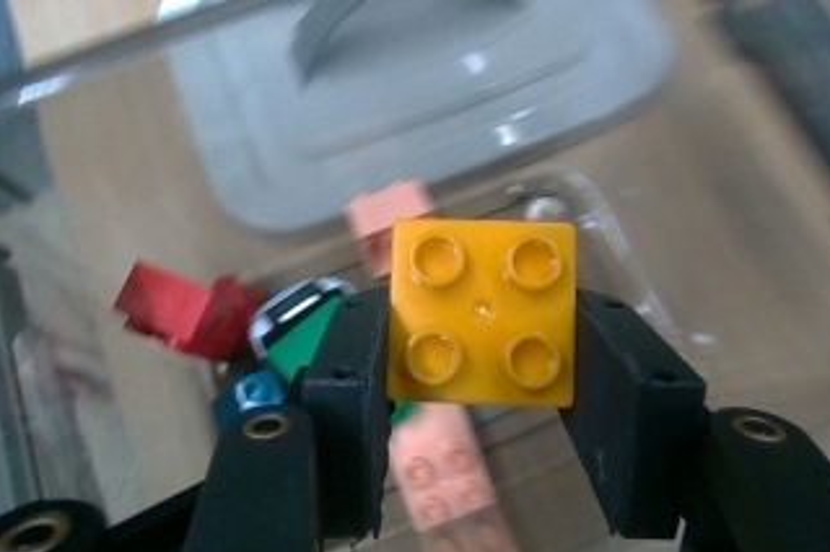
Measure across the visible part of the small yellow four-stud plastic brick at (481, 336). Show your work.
Real size ≈ 3.3 cm
Opposite edges: (479, 403), (485, 222)
Size in the image = √((485 − 479)² + (403 − 222)²) = 181 px
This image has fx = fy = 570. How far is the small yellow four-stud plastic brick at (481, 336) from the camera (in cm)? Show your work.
Distance from the camera = focal length × real size ÷ size in the image = 570 × 3.3 ÷ 181 = 10.4 cm
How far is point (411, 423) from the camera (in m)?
0.211
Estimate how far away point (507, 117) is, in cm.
27.8
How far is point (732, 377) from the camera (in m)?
0.247
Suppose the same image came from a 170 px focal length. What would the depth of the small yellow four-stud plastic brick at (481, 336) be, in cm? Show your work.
Distance from the camera = focal length × real size ÷ size in the image = 170 × 3.3 ÷ 181 = 3.1 cm
